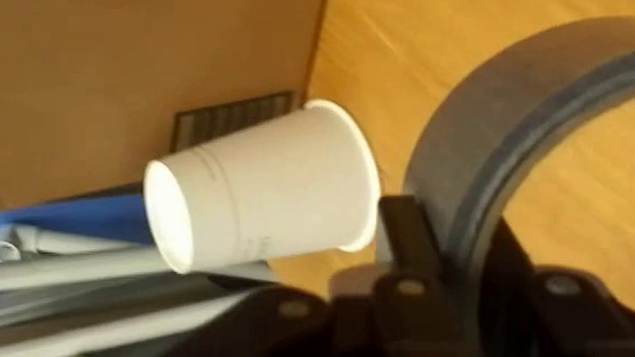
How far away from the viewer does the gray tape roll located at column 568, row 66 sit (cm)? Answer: Somewhere near 14.9 centimetres.
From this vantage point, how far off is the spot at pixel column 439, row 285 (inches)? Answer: It's about 5.3 inches away.
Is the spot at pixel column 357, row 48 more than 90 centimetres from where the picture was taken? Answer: Nope.
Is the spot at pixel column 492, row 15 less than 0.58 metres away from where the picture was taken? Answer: Yep.
